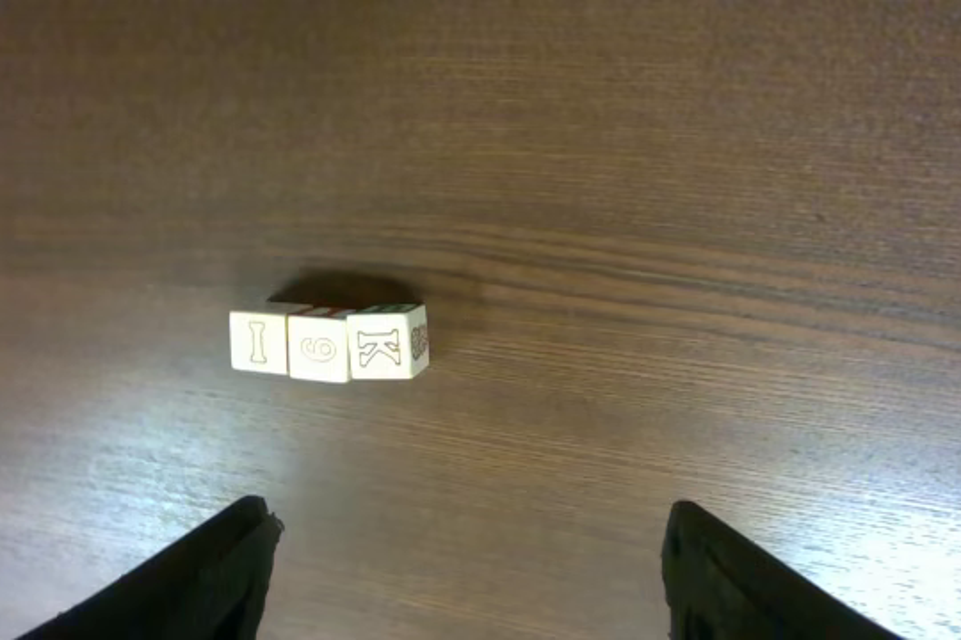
Prompt: The gripper needs to line up with the blocks at (330,344); what side-to-side move does that take? Round it. Say it as you would aloud.
Response: left: six centimetres

Prompt: Advance the TCP 30 centimetres along its approach direction: would it remain short of the blocks at (330,344)? (Y/N)
Response: N

